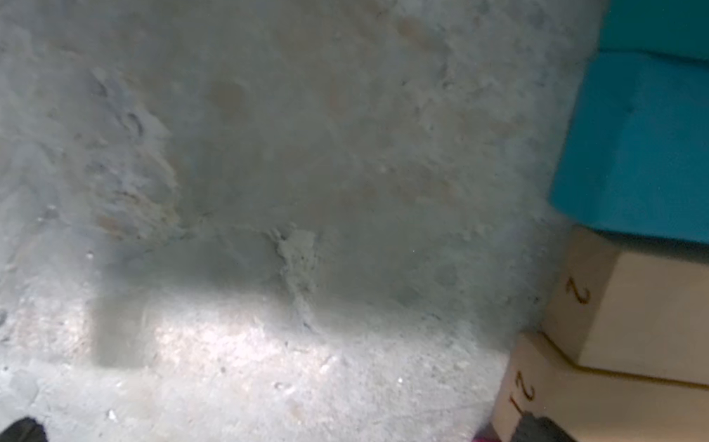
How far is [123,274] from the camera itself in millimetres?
99

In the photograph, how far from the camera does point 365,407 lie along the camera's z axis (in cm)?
12.2

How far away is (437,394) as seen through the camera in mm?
125

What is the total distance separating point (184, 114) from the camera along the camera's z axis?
0.092 metres

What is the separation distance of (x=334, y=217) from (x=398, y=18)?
0.131ft

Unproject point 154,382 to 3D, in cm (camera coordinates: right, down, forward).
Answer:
(-4.8, 3.6, 10.8)

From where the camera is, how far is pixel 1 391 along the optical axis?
100mm

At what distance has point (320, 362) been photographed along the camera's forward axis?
0.378ft

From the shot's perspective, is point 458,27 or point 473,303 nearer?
point 458,27

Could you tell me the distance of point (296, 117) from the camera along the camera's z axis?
97 mm

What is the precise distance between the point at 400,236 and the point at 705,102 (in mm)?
58

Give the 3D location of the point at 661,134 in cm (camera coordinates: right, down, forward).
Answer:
(5.3, -1.5, 9.5)

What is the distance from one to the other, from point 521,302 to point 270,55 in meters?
0.078

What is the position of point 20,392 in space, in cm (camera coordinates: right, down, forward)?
(-7.9, 3.8, 10.1)

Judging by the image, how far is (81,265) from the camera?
96 mm

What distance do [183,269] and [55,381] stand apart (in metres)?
0.041

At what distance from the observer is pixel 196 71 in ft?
0.295

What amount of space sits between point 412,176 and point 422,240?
0.014m

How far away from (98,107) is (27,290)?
4.2cm

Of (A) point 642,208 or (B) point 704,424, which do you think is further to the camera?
(B) point 704,424
